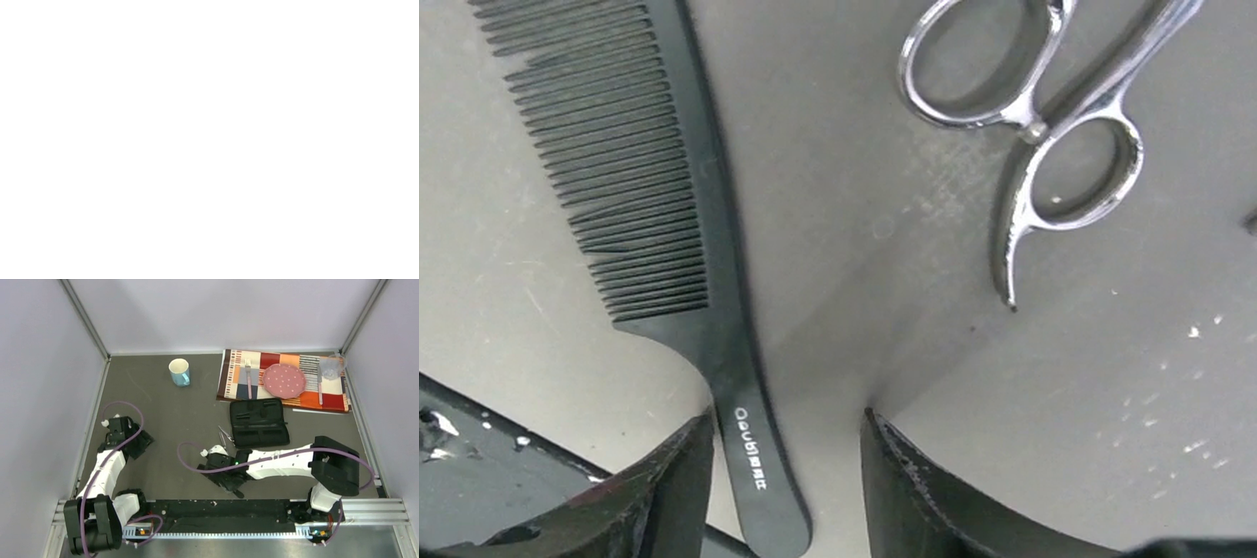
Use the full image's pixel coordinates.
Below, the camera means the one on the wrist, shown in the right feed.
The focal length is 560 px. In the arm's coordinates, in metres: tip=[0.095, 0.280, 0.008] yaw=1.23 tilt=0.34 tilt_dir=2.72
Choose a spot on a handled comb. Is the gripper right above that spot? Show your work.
Handled comb: pixel (665, 215)
Going straight down, the gripper lands at: (786, 422)
Gap right in the picture ≈ -0.025 m
Gap up in the picture ≈ 0.057 m
Picture right, in the arm's axes = (cos(yaw), sin(yaw)) = (cos(1.23), sin(1.23)) = (0.334, 0.942)
Picture up, in the arm's axes = (-sin(yaw), cos(yaw)) = (-0.942, 0.334)
Move = gap right × picture right + gap up × picture up = -0.025 × (0.334, 0.942) + 0.057 × (-0.942, 0.334) = (-0.062, -0.005) m
New position = tip + move = (0.095, 0.280) + (-0.062, -0.005) = (0.033, 0.275) m
Distance to move = √((-0.062)² + (-0.005)²) = 0.062 m
Lined up (within 0.02 m)? 0.062 ≥ 0.02, so no
